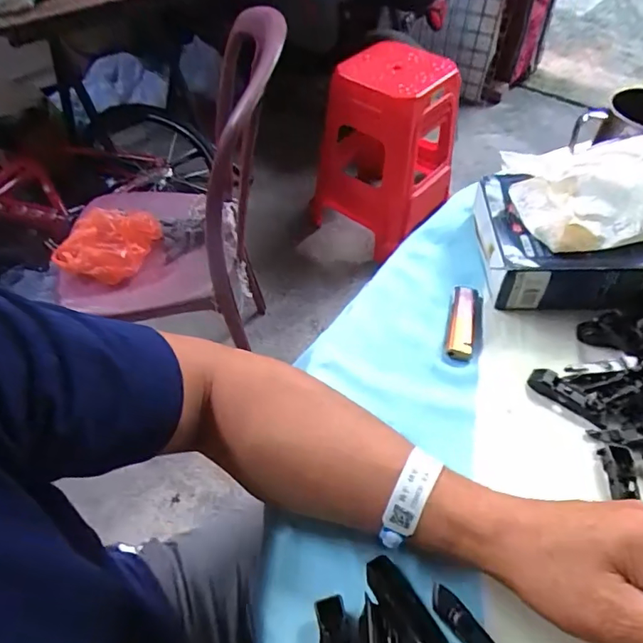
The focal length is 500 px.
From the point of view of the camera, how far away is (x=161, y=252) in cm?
114.0

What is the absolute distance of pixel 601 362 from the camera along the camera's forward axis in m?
0.424

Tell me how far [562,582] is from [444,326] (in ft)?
0.802

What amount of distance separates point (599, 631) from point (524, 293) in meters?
0.283

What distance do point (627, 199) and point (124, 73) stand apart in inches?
103.28

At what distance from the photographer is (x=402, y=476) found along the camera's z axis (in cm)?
31.3

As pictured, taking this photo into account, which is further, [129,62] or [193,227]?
[129,62]

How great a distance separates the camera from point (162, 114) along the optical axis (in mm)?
1934

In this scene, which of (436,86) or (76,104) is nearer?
(436,86)

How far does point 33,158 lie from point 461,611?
166.1 cm

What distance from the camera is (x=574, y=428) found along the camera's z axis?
399 millimetres

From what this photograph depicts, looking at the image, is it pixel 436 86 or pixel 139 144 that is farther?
pixel 139 144

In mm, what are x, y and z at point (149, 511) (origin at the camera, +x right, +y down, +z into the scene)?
(-411, 454, 1193)

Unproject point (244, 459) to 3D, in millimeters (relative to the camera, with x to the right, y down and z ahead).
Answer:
(-55, 98, 352)

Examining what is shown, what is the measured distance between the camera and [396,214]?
1.743m

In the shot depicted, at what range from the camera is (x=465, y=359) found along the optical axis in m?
0.439

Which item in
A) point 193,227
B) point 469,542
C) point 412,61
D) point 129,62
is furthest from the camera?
point 129,62

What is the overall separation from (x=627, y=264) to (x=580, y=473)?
0.190 metres

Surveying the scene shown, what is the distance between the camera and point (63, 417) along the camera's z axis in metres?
0.280

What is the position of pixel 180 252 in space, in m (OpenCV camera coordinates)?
(-0.318, -0.156, 1.122)

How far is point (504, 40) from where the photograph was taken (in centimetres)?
234.0

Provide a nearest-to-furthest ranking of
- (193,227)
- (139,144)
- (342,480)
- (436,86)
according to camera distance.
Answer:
(342,480) < (193,227) < (436,86) < (139,144)

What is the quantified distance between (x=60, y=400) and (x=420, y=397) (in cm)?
27.1
